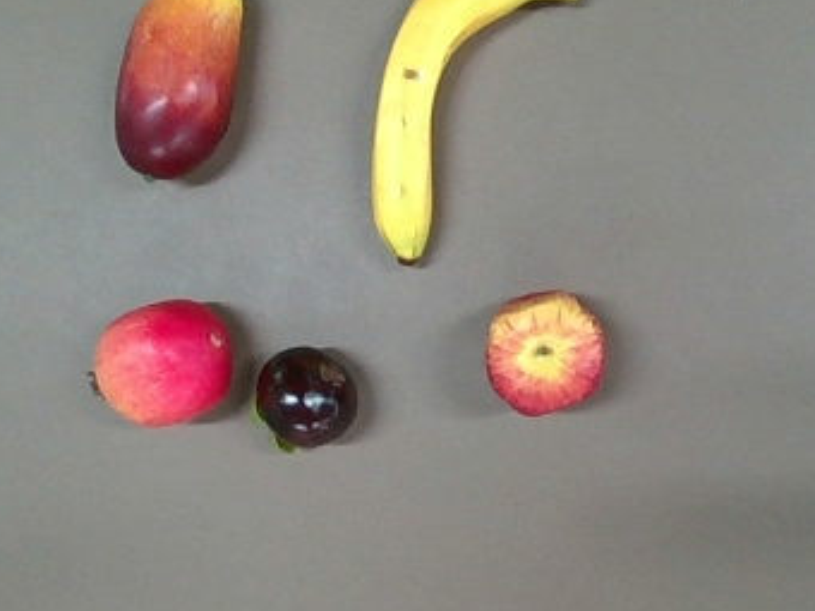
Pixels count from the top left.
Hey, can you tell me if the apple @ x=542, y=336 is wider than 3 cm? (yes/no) yes
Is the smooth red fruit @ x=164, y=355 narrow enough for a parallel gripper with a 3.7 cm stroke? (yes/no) no
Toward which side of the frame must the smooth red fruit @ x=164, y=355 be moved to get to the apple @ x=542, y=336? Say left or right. right
